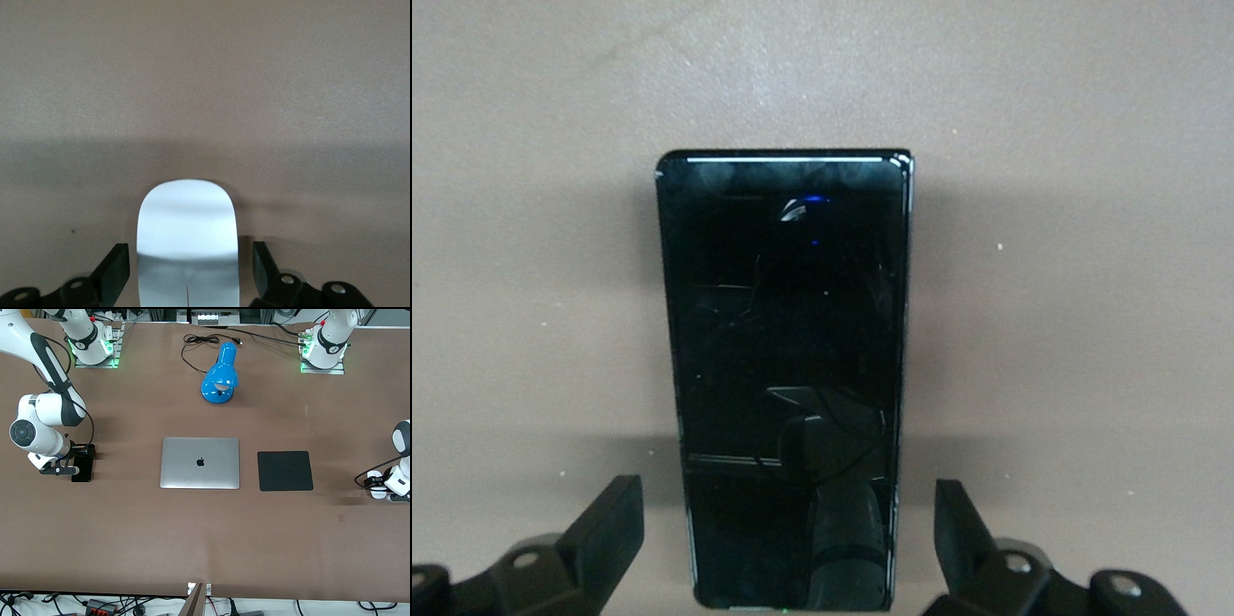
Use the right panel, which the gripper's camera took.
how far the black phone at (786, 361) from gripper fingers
1.8 in
